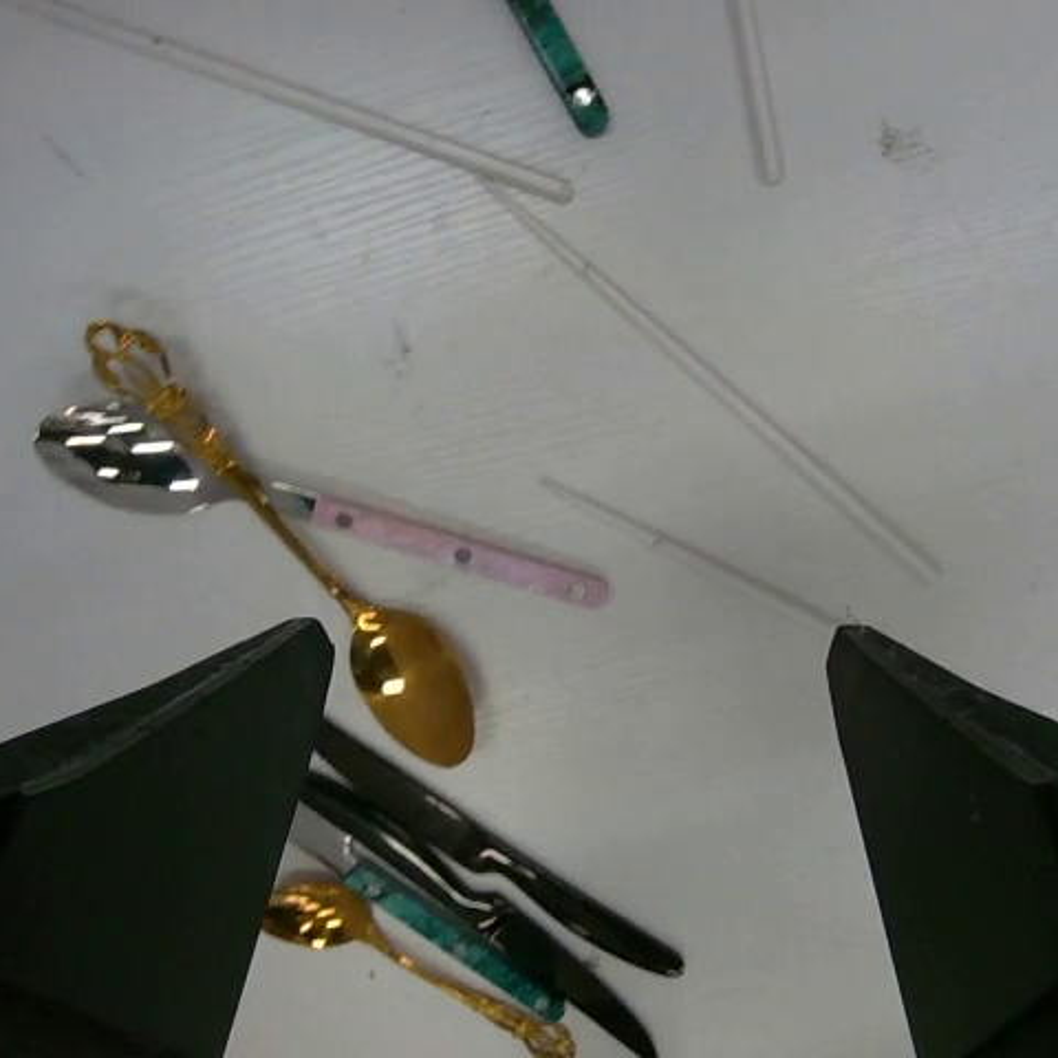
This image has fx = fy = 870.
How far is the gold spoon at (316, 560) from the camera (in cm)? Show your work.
Physical size ≈ 19.5 cm
Opposite edges: (128, 329), (470, 749)
Size in pixels = √((470 − 128)² + (749 − 329)²) = 542 px
Depth = focal length × physical size ÷ size in pixels = 870 × 19.5 ÷ 542 = 31.3 cm
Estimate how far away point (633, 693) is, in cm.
35.1
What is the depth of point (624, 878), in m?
0.373
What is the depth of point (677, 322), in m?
0.315
